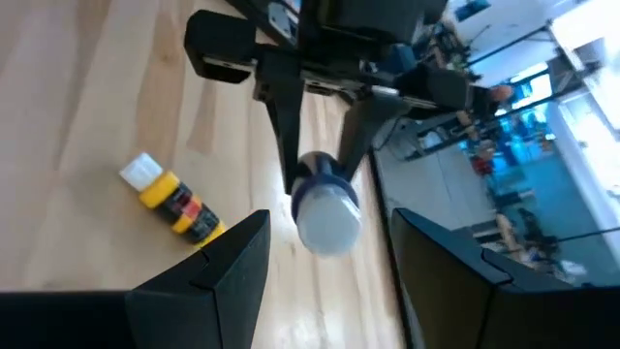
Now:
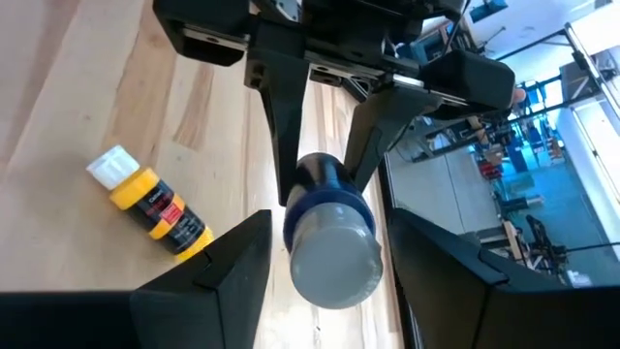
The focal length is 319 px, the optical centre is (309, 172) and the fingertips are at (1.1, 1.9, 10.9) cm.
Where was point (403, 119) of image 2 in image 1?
[381, 121]
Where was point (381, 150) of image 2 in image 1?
[366, 148]
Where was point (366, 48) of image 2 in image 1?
[348, 67]
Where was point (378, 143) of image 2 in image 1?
[363, 142]
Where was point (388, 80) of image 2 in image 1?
[368, 91]
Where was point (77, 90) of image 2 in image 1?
[106, 107]
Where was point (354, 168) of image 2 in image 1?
[344, 162]
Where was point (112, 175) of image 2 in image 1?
[141, 179]
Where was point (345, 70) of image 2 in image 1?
[334, 83]
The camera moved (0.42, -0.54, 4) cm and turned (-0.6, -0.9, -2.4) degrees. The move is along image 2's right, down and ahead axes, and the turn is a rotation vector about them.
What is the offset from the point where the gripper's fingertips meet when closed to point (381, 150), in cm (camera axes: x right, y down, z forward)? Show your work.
In image 1: (366, 148)
Lens distortion: small
Without the rotation = (366, 148) rotated by (0.6, 0.9, 2.4) degrees = (372, 147)
Disparity in x = 372 - 381 = -9 px, too small to triangulate
Depth by eye: about 17.6 cm
Right of the camera = (x - centre x) * depth / focal length = (381 - 309) * 17.6 / 319 = 4.0 cm
Down from the camera = (y - centre y) * depth / focal length = (150 - 172) * 17.6 / 319 = -1.2 cm
From the fingertips = (right, down, depth) - fingertips = (4.0, -1.2, 17.6) - (1.1, 1.9, 10.9) = (2.9, -3.1, 6.7) cm
Between the fingers? no
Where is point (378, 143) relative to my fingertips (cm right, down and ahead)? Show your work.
In image 1: (363, 142)
Lens distortion: small
Without the rotation = (363, 142) rotated by (0.6, 0.9, 2.4) degrees = (370, 141)
Disparity in x = 370 - 378 = -8 px, too small to triangulate
Depth by eye: about 17.5 cm
Right of the camera = (x - centre x) * depth / focal length = (378 - 309) * 17.5 / 319 = 3.8 cm
Down from the camera = (y - centre y) * depth / focal length = (143 - 172) * 17.5 / 319 = -1.6 cm
From the fingertips = (right, down, depth) - fingertips = (3.8, -1.6, 17.5) - (1.1, 1.9, 10.9) = (2.7, -3.5, 6.6) cm
Between the fingers? no
